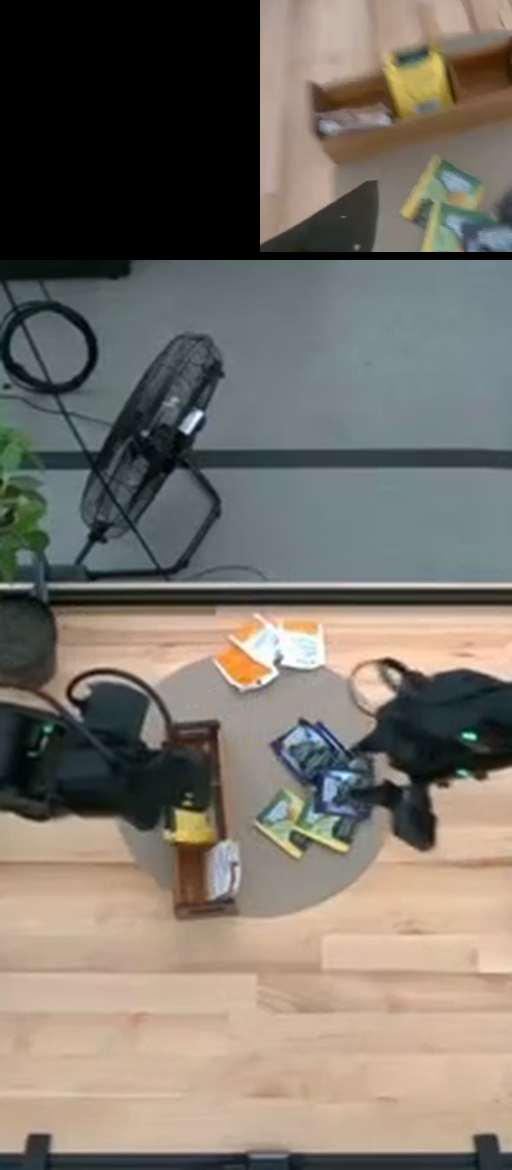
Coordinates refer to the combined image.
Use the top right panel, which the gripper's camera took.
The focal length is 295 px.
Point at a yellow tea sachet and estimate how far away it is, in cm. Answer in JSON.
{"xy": [417, 80], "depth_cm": 33.3}
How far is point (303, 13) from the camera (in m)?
0.472
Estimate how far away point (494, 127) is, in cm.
35.2
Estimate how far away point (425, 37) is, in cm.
42.8
